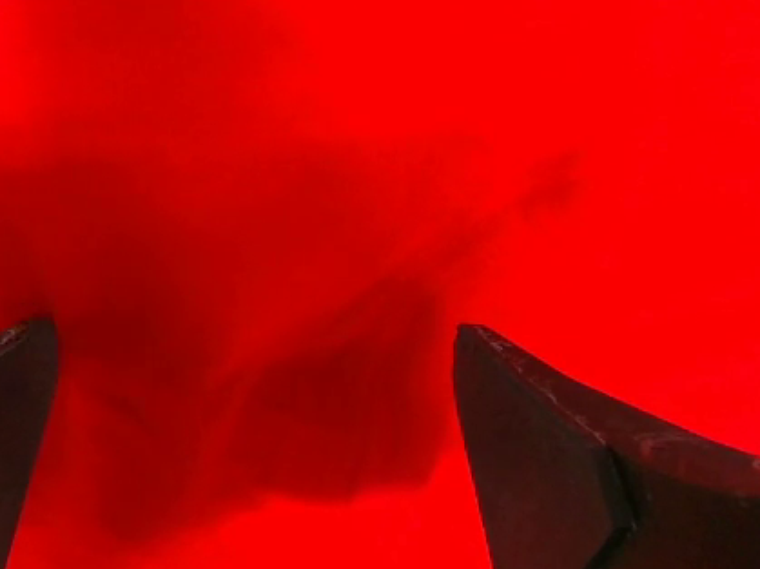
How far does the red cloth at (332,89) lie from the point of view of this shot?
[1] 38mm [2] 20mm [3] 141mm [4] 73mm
[3]
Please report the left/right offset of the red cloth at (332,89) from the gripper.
right by 16mm
